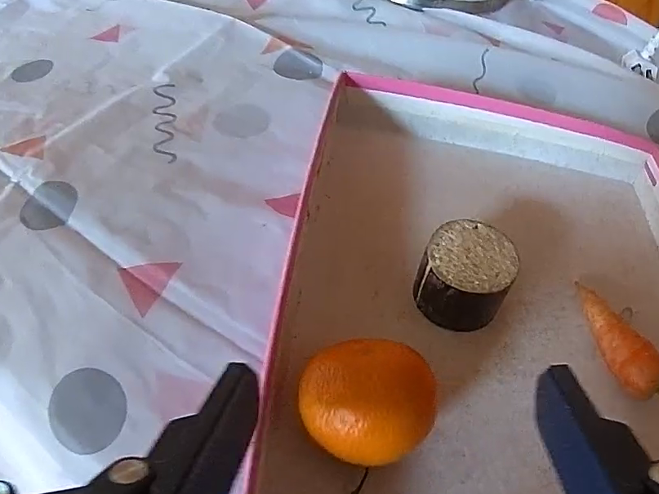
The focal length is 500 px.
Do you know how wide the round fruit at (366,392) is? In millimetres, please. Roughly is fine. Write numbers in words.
thirty-eight millimetres

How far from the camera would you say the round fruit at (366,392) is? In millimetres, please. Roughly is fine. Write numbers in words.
one hundred thirty millimetres

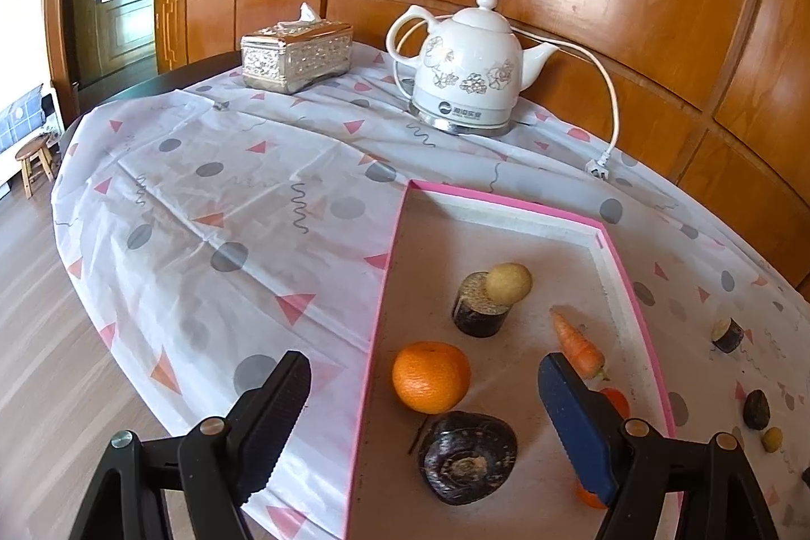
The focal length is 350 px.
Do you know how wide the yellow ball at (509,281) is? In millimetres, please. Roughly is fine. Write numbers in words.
twenty-seven millimetres

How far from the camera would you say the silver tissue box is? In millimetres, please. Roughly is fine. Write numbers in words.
four hundred sixteen millimetres

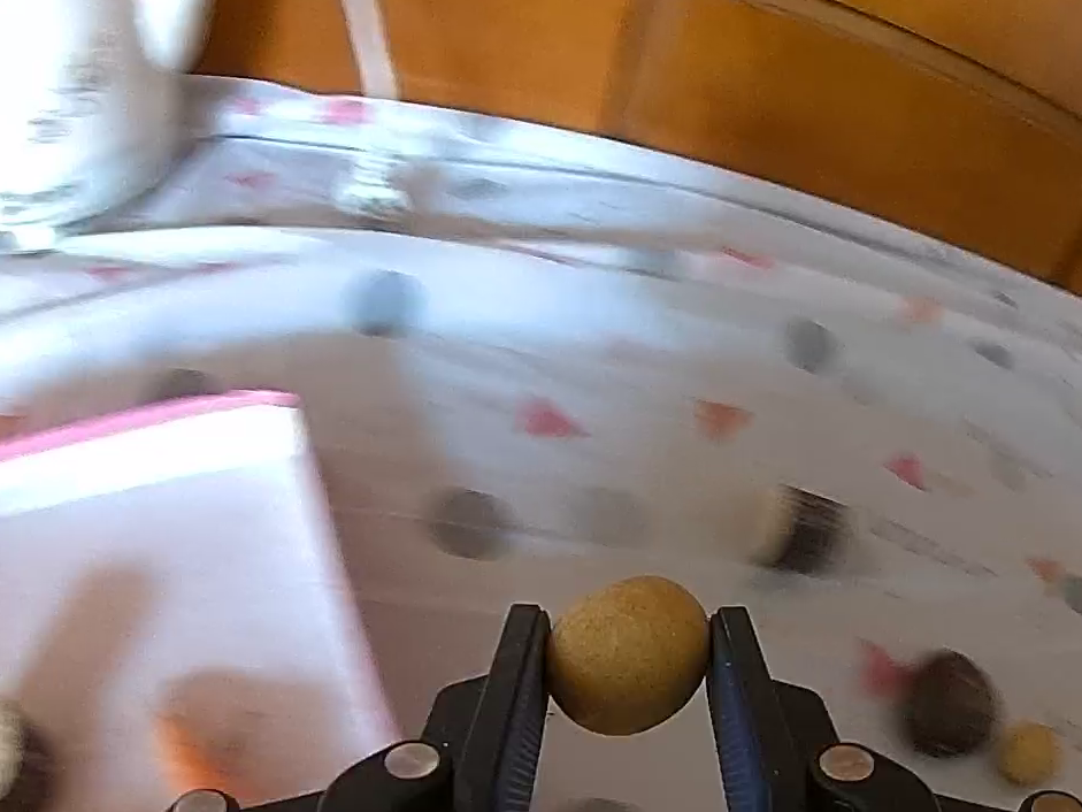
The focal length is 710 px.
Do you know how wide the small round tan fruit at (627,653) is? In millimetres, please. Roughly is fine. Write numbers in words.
twenty-eight millimetres

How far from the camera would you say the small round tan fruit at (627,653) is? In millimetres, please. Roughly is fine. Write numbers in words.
one hundred four millimetres

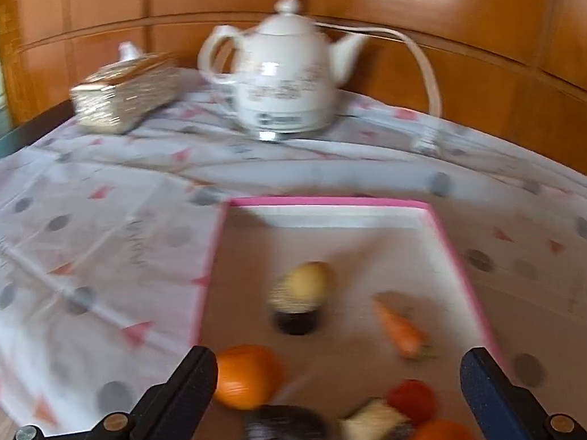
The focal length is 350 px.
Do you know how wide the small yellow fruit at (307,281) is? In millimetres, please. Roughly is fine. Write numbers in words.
twenty-eight millimetres

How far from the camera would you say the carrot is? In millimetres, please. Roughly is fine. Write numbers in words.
two hundred twenty millimetres

